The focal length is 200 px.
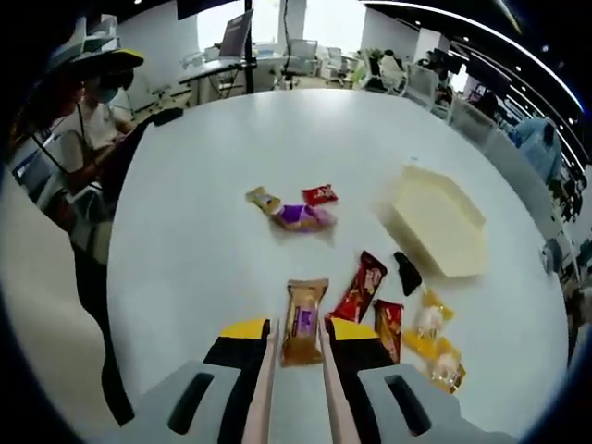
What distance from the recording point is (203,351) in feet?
0.47

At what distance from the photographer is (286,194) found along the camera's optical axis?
0.26 metres

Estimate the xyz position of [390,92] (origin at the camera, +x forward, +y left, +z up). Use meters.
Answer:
(1.767, -1.111, 1.673)

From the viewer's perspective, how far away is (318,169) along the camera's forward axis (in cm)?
29.7

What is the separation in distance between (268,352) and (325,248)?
0.16 metres

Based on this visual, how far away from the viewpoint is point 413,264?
8.34 inches

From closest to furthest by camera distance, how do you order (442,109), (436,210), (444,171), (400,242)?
(400,242), (436,210), (444,171), (442,109)

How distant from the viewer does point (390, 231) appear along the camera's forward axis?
0.783 ft

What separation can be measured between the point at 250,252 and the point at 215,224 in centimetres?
6.1

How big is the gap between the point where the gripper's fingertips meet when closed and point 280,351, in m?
0.07

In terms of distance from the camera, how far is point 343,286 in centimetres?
19.4

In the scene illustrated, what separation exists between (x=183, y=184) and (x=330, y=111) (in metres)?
0.41

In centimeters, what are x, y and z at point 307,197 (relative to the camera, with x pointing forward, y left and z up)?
(25.2, -1.0, 4.1)

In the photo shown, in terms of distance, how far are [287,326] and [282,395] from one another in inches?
2.78

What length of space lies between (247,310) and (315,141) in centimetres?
31.2

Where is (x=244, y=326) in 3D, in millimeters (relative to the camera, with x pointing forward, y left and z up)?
(85, 27, -48)

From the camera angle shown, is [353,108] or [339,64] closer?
[353,108]

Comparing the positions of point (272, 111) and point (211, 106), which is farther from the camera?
point (211, 106)

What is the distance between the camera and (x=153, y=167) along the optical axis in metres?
0.29

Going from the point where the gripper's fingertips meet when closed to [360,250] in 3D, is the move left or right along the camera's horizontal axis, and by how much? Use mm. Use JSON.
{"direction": "right", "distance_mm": 59}

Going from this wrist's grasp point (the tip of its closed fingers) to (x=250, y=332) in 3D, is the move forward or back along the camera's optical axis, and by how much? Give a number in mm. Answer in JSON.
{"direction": "back", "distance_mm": 46}

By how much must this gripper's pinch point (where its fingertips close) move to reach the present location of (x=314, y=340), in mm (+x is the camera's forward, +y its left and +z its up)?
(19, -2, -39)

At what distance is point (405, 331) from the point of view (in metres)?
0.16

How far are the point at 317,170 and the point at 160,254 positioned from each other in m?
0.26

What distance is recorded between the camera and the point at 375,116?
1.573 feet

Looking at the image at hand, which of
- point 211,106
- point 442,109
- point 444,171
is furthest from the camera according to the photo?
point 442,109

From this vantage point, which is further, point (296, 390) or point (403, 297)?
point (403, 297)
